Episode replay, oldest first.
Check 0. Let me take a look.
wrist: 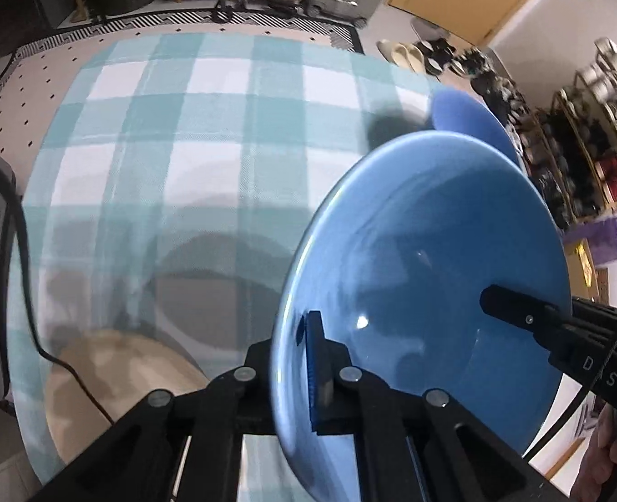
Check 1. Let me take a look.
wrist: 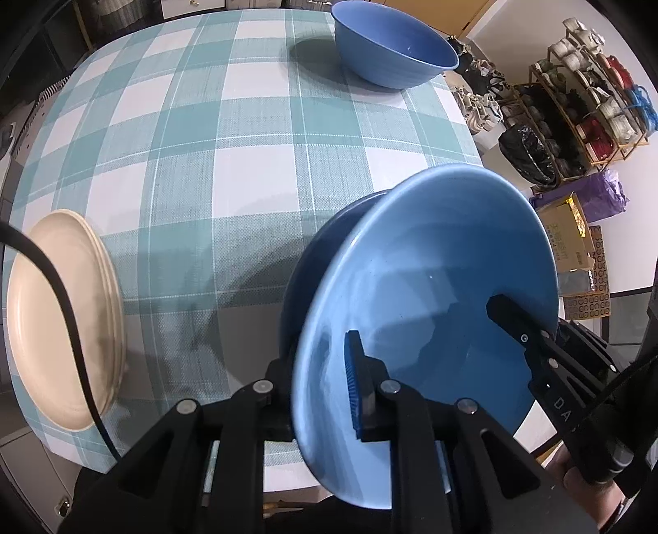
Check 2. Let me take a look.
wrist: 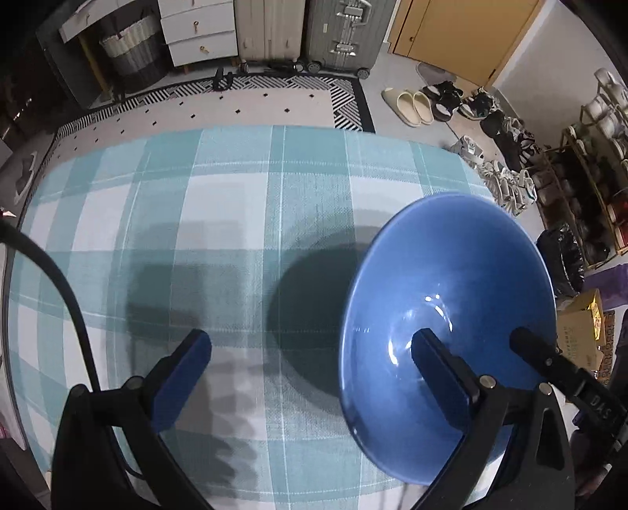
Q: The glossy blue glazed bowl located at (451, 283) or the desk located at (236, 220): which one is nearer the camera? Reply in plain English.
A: the glossy blue glazed bowl
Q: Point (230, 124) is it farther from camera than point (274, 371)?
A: yes
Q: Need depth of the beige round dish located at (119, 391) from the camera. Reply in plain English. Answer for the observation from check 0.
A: 18.7 cm, roughly.
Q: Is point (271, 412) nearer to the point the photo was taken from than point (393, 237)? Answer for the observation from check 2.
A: no
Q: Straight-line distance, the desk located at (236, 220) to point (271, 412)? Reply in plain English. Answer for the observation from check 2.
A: roughly 15.4 cm
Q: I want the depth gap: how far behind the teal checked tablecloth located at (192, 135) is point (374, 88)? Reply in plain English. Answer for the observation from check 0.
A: Close to 8.6 cm.
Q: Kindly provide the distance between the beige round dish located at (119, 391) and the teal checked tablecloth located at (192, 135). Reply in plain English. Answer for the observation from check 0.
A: They're about 26.9 cm apart.
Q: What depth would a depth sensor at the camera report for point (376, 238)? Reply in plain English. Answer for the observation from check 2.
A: Maybe 10.5 cm.
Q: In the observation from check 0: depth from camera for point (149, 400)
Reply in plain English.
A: Around 6.0 cm.
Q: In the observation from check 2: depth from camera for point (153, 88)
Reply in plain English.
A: That's 82.3 cm.
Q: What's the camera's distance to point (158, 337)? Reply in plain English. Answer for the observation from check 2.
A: The depth is 15.7 cm.
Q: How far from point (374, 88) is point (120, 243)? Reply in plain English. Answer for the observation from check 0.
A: ~38.5 cm
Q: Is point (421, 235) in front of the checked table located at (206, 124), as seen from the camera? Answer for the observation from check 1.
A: yes
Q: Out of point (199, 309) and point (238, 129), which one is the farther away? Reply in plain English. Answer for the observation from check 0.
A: Farther: point (238, 129)
